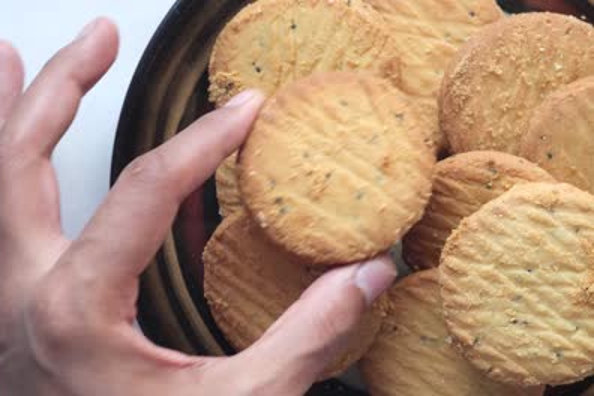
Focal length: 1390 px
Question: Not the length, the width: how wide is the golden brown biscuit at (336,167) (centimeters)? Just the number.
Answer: 6.4

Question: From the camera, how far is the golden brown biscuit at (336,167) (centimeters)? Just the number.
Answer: 45.5

